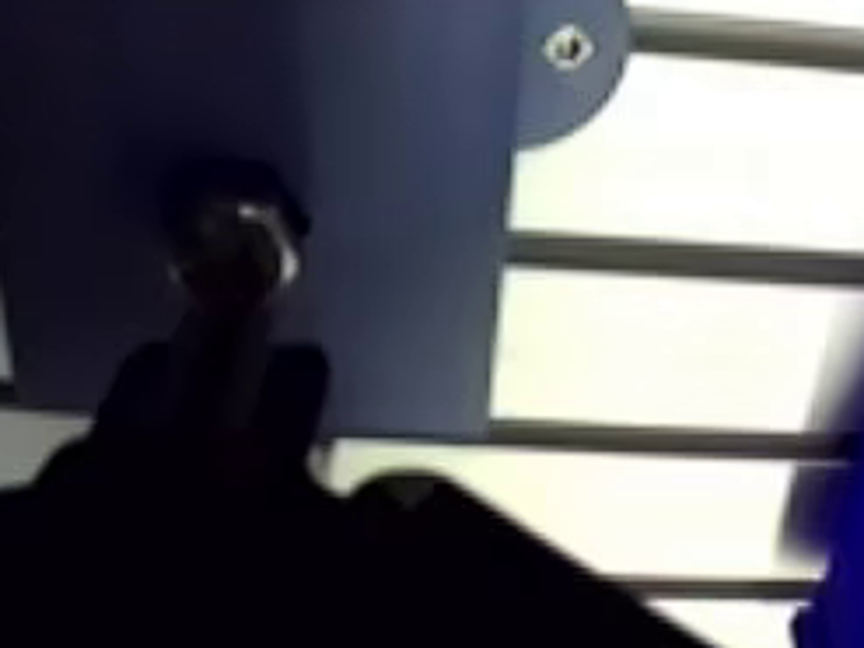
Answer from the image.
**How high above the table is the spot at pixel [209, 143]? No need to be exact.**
About 7 centimeters.

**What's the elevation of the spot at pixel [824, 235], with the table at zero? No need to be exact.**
About 0 centimeters.

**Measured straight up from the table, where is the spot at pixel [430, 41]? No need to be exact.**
About 7 centimeters.

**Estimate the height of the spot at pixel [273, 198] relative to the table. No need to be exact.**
About 7 centimeters.

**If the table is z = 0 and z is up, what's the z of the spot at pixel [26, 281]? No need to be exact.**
About 7 centimeters.

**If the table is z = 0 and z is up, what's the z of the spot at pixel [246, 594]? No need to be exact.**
About 15 centimeters.

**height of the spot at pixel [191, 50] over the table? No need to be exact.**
About 7 centimeters.

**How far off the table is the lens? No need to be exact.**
About 22 centimeters.

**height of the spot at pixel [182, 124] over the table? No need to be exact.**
About 7 centimeters.

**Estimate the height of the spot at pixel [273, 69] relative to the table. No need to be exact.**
About 7 centimeters.

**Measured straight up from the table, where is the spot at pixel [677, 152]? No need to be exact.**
About 0 centimeters.

